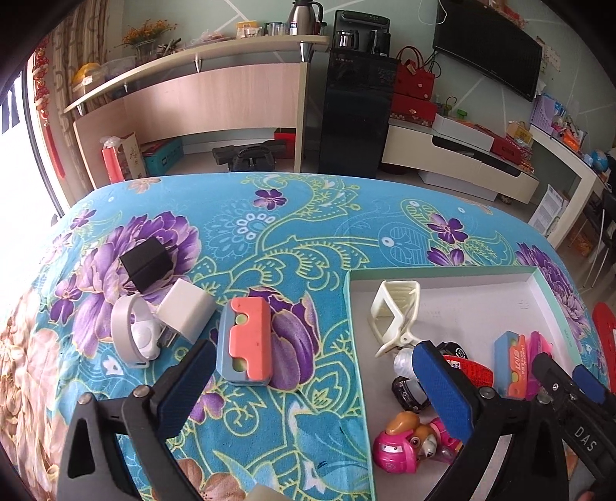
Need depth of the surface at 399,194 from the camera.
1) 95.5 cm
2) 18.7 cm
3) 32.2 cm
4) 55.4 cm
3) 32.2 cm

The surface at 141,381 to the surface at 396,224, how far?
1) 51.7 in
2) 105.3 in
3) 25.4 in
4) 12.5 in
4) 12.5 in

